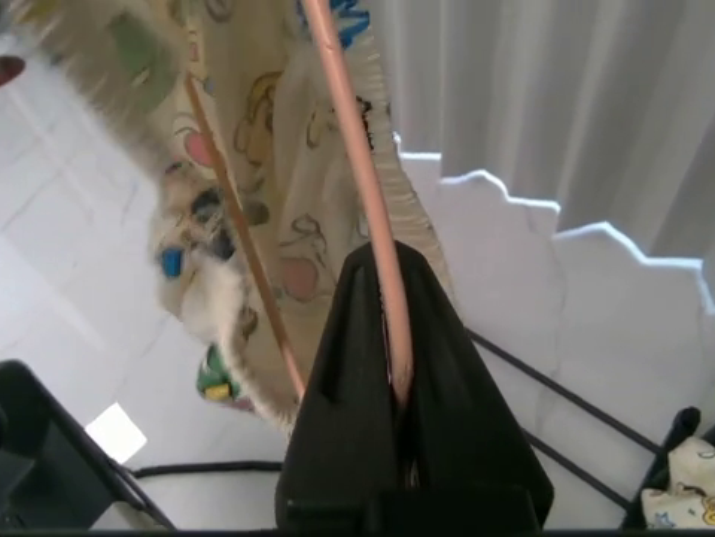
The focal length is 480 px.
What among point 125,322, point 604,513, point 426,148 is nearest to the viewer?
point 604,513

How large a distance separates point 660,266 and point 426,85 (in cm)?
83.6

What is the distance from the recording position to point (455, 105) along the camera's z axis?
1419 millimetres

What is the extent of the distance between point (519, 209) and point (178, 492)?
1.21 meters

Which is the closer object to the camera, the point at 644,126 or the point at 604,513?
the point at 604,513

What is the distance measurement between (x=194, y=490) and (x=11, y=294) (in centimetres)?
93.7

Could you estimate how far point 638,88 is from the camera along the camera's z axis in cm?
108.6

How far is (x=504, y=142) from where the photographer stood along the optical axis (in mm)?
1435

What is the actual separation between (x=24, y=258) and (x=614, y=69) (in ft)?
5.93

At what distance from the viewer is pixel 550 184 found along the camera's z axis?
1.42 metres

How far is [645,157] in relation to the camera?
118.7 cm

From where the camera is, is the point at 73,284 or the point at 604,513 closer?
the point at 604,513

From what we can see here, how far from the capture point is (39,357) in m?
1.31

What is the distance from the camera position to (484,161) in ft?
5.08

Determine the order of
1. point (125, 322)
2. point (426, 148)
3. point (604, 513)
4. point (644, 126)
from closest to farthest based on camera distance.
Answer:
1. point (604, 513)
2. point (644, 126)
3. point (125, 322)
4. point (426, 148)

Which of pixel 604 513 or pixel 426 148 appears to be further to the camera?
pixel 426 148

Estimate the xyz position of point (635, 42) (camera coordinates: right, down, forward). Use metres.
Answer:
(0.585, -0.476, 1.021)

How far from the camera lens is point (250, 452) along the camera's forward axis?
1.09 m

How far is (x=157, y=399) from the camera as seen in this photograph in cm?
120.1

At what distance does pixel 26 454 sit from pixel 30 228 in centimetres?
157.1

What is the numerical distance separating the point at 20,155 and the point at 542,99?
2.02 m

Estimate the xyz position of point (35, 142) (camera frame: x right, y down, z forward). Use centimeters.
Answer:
(-138.8, -54.2, 199.3)

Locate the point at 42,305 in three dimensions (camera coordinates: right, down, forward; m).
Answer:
(-0.969, 0.112, 1.427)
